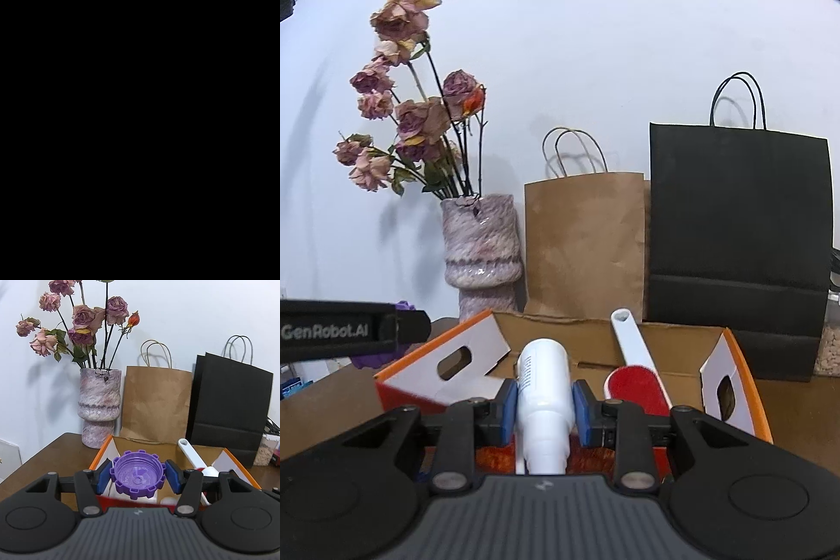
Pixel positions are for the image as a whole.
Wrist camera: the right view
<question>What's the range from the camera to the white plastic bottle @ <543, 388> (inches)?</question>
<answer>5.0</answer>
<question>distance camera the white-handled lint brush @ <635, 371>
(Unit: inches)</question>
<answer>11.4</answer>
<question>Find out if point <759, 272> is farther than 10 inches from the camera</question>
<answer>yes</answer>
<question>how far is it the white-handled lint brush @ <635, 371> to the white plastic bottle @ <543, 388>
(Unit: inches)</question>
<answer>7.4</answer>
